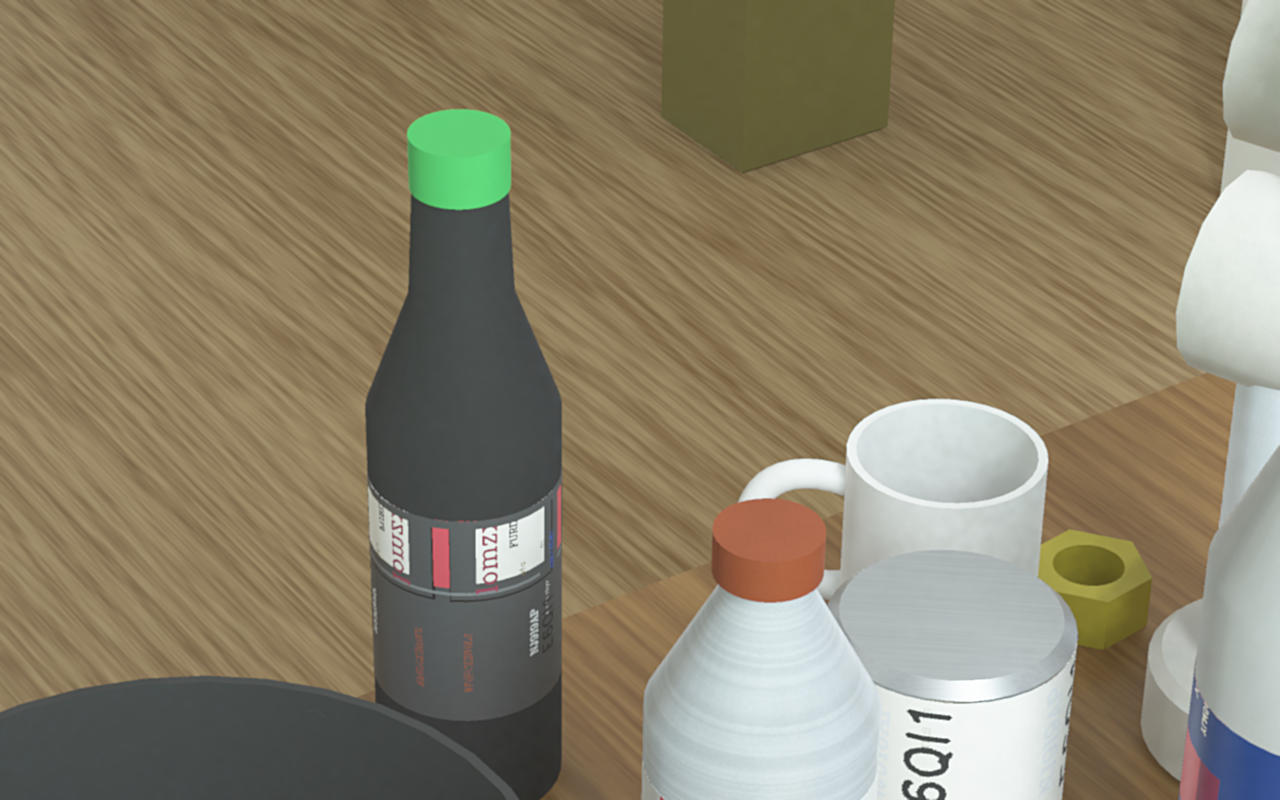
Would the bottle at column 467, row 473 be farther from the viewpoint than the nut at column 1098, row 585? no
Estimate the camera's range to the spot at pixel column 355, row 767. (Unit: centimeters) roughly 97.9 cm
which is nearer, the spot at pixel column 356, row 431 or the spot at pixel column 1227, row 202 the spot at pixel column 1227, row 202
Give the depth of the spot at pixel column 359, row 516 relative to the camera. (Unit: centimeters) roughly 233.4 cm
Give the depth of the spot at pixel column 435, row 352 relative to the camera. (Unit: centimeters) roughly 102.7 cm
